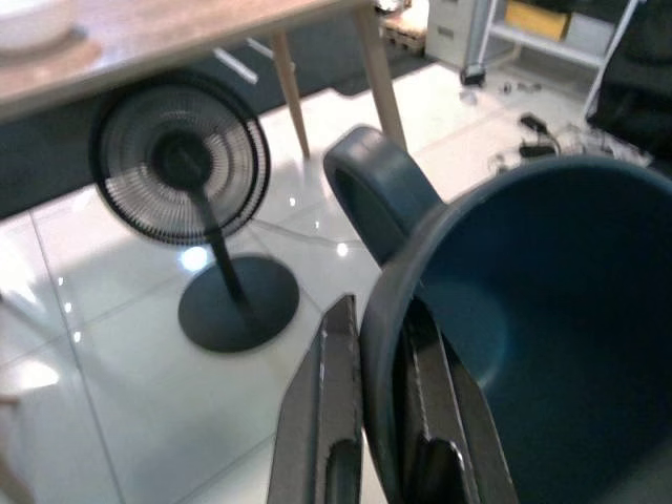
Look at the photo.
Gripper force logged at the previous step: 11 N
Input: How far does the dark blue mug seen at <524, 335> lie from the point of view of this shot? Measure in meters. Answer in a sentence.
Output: Its depth is about 0.124 m.
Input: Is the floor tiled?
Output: Yes, it's tiled.
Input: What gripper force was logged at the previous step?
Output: 11 N
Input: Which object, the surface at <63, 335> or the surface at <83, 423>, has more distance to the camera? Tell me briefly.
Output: The surface at <63, 335>, by depth.
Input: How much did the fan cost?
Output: Can't tell from the photo.
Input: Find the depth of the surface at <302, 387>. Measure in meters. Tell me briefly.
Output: About 0.072 m from the camera.
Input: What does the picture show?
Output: A gripper holds a dark blue mug by its rim above a shiny tiled floor, with a black fan standing near a wooden table.
